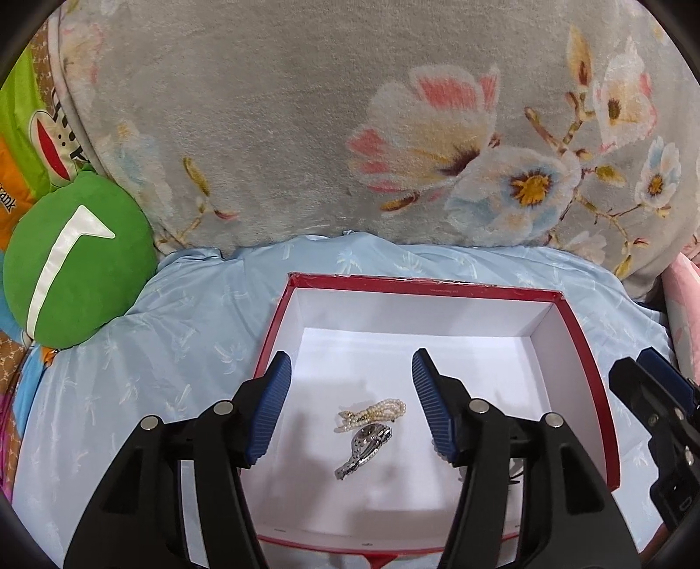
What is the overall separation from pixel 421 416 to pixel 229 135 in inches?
15.50

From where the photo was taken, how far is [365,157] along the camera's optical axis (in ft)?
0.99

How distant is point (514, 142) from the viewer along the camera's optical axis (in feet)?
0.84

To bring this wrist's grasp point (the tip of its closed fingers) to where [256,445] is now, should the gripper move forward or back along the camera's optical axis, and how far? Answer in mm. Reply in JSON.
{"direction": "back", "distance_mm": 63}

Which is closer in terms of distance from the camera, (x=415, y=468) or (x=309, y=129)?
(x=415, y=468)

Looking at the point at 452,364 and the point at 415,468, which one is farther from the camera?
the point at 452,364

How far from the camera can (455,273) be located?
1.124ft

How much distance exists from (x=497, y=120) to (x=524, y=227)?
0.645 feet

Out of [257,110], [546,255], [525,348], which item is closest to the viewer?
[257,110]

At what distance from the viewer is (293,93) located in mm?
235

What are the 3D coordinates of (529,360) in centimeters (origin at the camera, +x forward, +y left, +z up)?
(29.1, -23.9, -10.2)

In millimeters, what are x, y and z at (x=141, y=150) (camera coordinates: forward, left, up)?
(273, 309, 199)

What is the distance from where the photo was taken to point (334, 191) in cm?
35.0

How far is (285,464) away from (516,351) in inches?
12.26

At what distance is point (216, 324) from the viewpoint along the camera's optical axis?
32.8 centimetres

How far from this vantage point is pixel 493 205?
341 millimetres

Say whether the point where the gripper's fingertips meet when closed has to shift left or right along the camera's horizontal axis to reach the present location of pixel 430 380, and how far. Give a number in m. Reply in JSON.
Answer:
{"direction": "right", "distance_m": 0.031}

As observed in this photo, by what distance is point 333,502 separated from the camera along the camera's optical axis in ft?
0.61

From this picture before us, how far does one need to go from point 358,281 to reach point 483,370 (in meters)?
0.19

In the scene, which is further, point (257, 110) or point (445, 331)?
point (445, 331)

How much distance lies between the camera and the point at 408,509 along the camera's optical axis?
18.0 cm

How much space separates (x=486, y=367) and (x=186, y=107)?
493mm

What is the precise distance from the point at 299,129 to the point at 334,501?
1.285ft

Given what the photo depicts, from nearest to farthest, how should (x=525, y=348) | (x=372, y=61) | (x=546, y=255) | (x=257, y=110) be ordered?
1. (x=372, y=61)
2. (x=257, y=110)
3. (x=525, y=348)
4. (x=546, y=255)

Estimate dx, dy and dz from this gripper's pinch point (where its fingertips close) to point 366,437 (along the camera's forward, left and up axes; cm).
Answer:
(10.0, -1.7, -11.3)

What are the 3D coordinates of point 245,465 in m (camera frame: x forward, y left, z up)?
(0.061, 0.030, -0.053)

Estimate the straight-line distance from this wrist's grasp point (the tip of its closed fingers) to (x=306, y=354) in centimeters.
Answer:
19.2
